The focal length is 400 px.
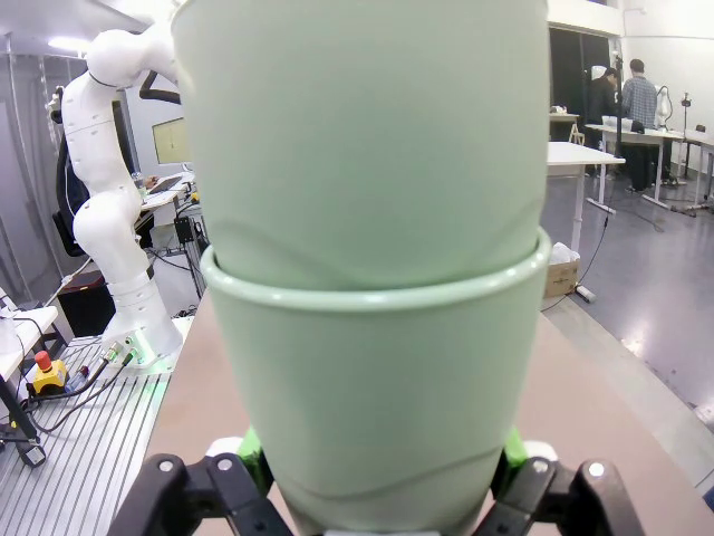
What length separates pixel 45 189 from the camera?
11.490 feet

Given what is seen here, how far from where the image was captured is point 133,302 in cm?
78.9

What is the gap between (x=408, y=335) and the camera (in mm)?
65

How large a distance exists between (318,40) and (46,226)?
4958 mm

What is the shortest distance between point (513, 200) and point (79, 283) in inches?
106.02

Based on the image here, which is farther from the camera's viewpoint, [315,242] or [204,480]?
[204,480]

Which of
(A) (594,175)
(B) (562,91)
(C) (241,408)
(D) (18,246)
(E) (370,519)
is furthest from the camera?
(B) (562,91)

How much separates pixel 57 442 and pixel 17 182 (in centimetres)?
401.6

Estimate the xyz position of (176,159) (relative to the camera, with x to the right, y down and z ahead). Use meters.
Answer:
(-1.521, -1.045, 3.035)

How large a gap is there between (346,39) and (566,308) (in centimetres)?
249.4

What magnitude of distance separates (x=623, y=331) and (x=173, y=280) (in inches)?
110.76

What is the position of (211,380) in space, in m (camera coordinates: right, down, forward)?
(-0.217, 0.146, 0.559)

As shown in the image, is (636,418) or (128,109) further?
(128,109)

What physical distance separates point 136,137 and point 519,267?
4114 mm

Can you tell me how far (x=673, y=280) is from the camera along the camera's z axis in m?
2.27

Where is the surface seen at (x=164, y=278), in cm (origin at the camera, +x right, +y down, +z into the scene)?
(-128.2, -2.8, 245.6)

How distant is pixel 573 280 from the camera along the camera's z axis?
7.216 feet

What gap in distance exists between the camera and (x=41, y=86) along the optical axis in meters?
3.30

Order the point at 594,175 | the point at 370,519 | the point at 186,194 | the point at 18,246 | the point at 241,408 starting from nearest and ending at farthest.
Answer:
the point at 370,519 → the point at 241,408 → the point at 186,194 → the point at 18,246 → the point at 594,175

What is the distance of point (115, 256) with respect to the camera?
71.3cm

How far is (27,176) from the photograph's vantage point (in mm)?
3168

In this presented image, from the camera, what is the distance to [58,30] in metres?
3.03
